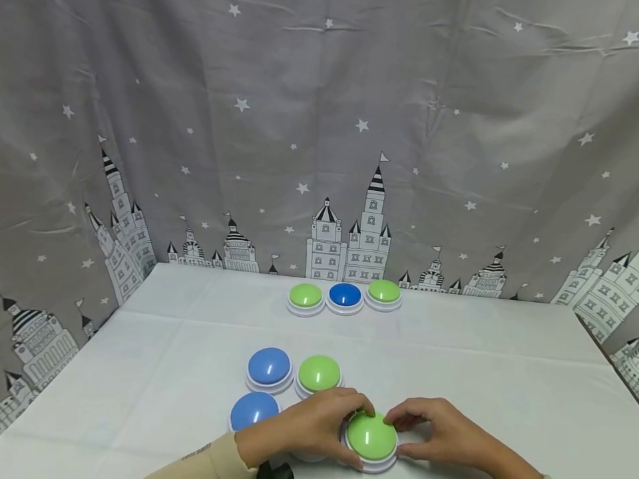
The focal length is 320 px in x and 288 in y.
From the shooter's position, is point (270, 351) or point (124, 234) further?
point (124, 234)

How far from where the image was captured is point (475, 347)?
0.628 meters

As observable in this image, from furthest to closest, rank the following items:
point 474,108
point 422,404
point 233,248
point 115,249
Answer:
point 233,248, point 115,249, point 474,108, point 422,404

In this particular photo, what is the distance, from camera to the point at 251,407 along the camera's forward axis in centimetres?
49.3

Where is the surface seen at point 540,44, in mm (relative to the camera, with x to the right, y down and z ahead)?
(327, -321, 469)

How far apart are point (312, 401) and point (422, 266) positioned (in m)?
0.415

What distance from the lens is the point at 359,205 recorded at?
67.0 centimetres

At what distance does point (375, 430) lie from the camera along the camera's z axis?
0.475 metres

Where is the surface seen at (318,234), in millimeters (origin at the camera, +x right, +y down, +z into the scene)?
(-2, -13, 720)

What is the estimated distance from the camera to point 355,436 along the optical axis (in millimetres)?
468

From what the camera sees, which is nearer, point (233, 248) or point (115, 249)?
point (115, 249)

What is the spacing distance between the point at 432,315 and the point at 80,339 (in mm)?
692

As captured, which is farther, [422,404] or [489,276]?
[489,276]

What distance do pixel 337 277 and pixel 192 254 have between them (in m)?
0.363

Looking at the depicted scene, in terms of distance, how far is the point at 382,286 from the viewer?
733 millimetres

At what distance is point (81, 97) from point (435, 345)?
81.1 cm

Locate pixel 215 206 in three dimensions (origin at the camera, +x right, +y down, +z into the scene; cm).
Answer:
(-22.2, -7.9, 68.9)

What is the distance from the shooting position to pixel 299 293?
0.700m

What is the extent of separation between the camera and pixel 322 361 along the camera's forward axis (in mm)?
552

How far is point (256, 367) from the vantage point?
56.0 cm

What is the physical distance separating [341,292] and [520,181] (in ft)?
1.380

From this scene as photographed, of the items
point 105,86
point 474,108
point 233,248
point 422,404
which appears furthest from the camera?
point 233,248

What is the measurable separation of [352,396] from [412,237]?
0.380m
